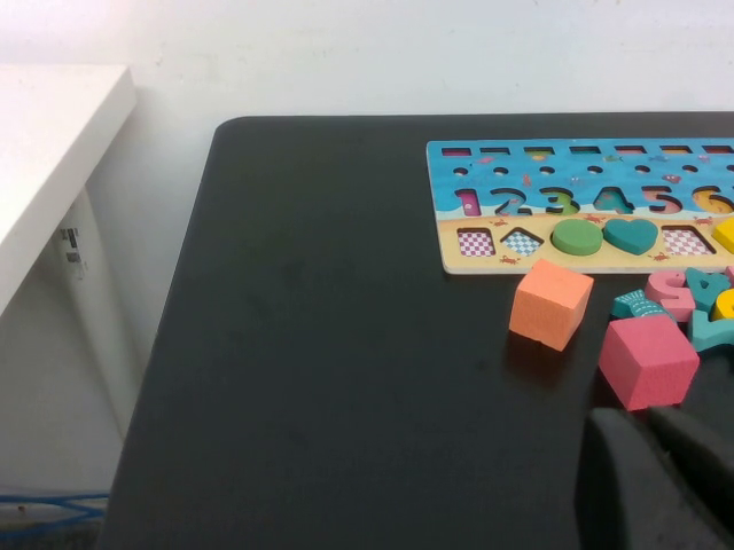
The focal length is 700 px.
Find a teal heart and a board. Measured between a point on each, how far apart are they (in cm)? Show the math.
Teal heart: at (635, 235), depth ~ 51.5 cm
Board: at (502, 194), depth ~ 57.3 cm
Offset in the image plane ~ 9.4 cm
Depth offset = 57.3 - 51.5 = 5.8 cm
Distance = sqrt(offset in the image plane**2 + depth offset**2) = sqrt(9.4**2 + 5.8**2) = 11.0 cm
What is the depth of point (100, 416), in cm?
100.0
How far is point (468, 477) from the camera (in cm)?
36.7
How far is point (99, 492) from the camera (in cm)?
111.0
